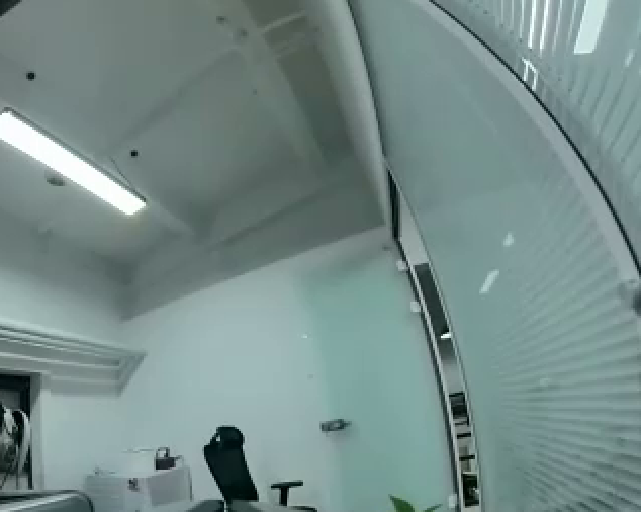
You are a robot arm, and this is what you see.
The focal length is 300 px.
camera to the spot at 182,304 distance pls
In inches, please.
104.5 inches.
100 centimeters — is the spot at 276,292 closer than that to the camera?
No.
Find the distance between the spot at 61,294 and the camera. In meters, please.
2.184 meters.
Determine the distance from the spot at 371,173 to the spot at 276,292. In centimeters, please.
113.5 centimeters.
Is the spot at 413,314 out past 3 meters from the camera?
No.
